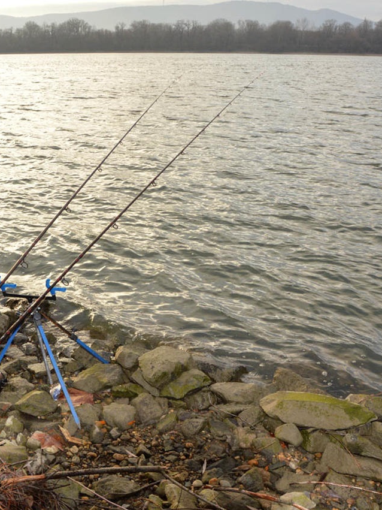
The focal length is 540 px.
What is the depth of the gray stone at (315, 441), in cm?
445.7
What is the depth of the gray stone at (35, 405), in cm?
465.6
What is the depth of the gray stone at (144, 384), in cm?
521.9
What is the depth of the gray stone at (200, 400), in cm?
506.6
